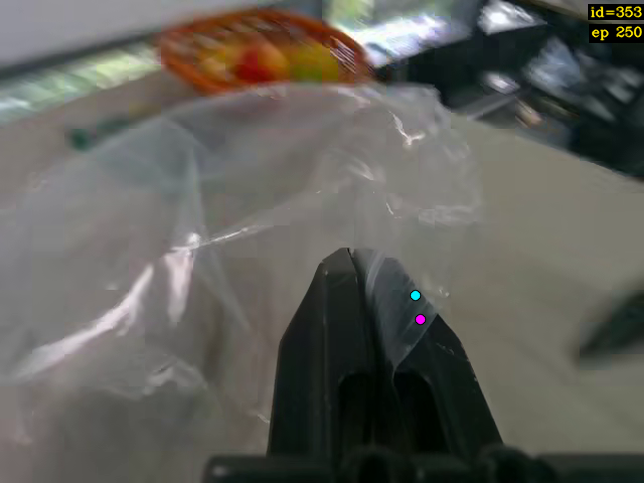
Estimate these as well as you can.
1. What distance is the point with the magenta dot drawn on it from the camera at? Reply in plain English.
Relative to the camera, the point with the magenta dot drawn on it sits at a depth of 68 millimeters.
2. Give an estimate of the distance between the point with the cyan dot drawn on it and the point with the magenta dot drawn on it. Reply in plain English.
The estimated distance from the point with the magenta dot drawn on it to the point with the cyan dot drawn on it is 6 millimeters.
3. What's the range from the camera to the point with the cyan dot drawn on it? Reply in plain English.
From the lens, the point with the cyan dot drawn on it is about 72 millimeters away.
